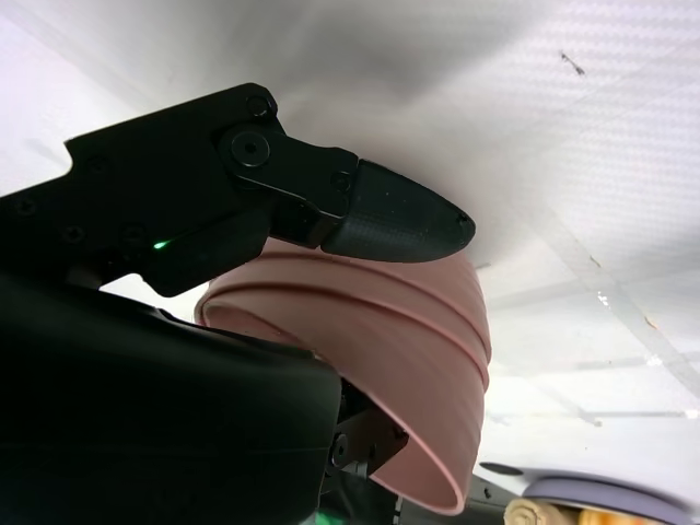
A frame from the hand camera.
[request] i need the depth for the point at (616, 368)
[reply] 28.2 centimetres.
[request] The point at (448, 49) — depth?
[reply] 14.1 centimetres.
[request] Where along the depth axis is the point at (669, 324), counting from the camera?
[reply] 23.1 centimetres.
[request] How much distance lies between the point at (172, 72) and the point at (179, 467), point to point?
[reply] 16.6 centimetres.
